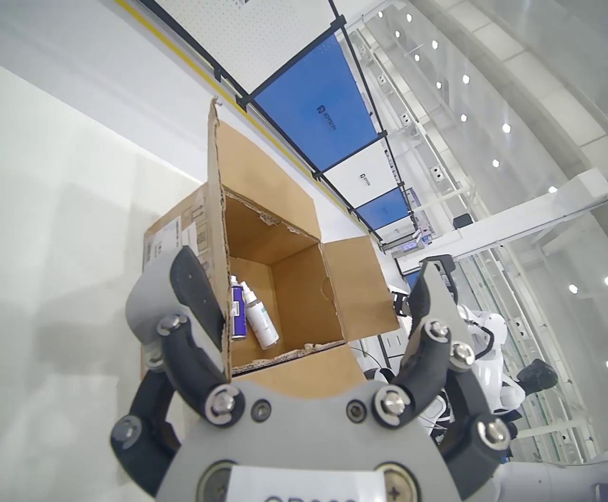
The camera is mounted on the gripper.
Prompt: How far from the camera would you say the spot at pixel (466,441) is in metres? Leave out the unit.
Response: 0.06

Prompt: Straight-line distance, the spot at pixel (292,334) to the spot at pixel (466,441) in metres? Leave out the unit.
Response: 0.46

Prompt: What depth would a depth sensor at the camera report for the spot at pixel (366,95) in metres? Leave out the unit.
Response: 2.46

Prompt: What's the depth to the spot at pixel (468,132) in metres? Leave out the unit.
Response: 5.64

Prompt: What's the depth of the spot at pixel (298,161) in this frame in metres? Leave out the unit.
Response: 3.01

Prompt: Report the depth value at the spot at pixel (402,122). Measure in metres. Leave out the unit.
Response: 5.50

